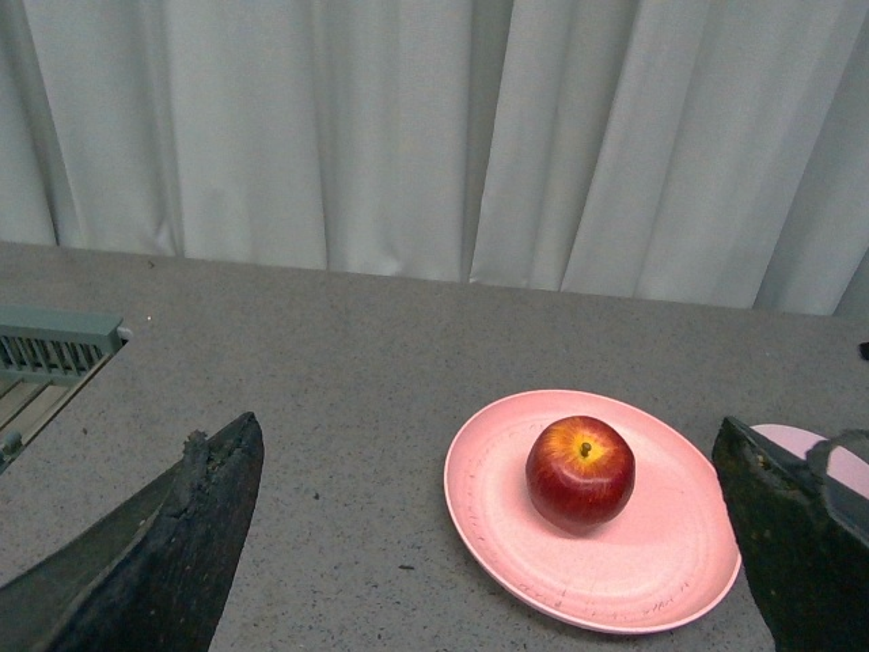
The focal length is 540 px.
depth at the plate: 424 millimetres
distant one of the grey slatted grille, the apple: The grey slatted grille
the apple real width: 75 millimetres
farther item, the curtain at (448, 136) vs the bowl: The curtain
